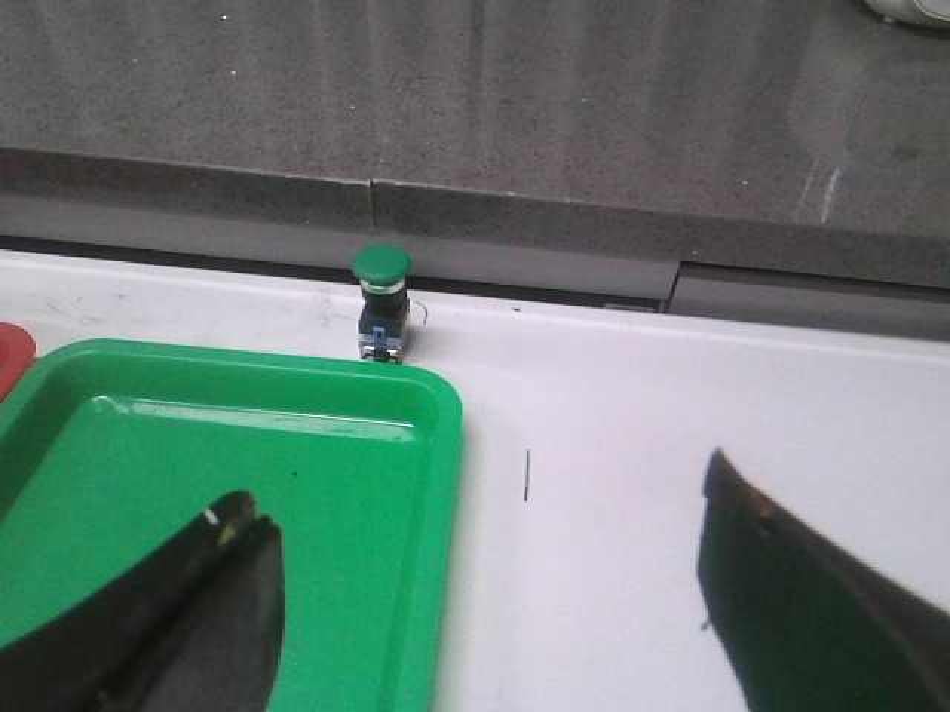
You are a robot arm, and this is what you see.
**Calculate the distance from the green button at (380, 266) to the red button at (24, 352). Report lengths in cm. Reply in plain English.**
The distance separating the green button at (380, 266) and the red button at (24, 352) is roughly 22.4cm.

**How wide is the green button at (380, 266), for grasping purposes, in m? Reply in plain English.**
The green button at (380, 266) is approximately 0.038m in width.

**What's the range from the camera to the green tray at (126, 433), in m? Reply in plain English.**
The z-distance from the camera to the green tray at (126, 433) is 0.445m.

